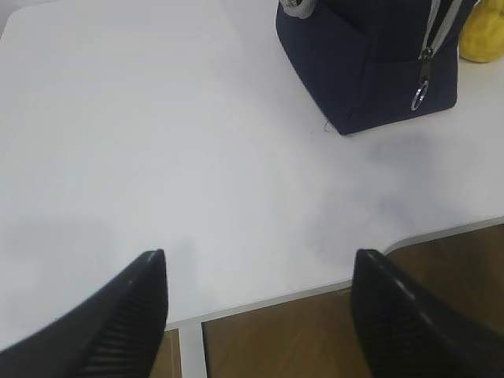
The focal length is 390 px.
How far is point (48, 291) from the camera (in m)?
0.359
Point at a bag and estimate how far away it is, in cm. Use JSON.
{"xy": [375, 62], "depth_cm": 34.5}
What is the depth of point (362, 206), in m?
0.380
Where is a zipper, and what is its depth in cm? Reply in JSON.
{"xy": [428, 51], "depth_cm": 34.4}
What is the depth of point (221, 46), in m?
0.557
